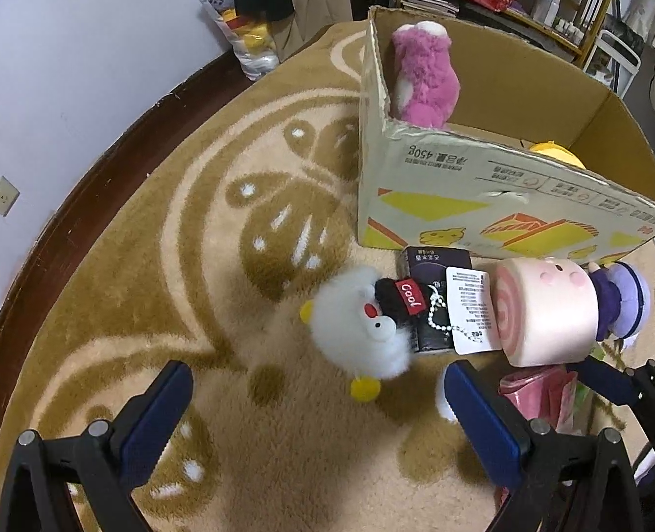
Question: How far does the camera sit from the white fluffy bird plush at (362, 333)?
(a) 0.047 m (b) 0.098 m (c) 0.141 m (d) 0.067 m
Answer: (c)

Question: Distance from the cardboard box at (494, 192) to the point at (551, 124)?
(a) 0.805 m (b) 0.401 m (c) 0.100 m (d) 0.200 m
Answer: (d)

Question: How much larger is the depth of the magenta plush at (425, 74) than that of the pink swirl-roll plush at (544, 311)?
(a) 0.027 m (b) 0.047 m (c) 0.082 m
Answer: (a)

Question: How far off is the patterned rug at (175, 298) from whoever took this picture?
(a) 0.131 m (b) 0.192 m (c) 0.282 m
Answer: (b)

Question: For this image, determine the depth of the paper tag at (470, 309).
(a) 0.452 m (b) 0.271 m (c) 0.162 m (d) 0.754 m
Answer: (c)

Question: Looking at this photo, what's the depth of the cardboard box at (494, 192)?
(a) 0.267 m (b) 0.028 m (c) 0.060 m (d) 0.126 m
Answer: (d)

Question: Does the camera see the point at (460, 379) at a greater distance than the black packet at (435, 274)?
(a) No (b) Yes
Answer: (a)

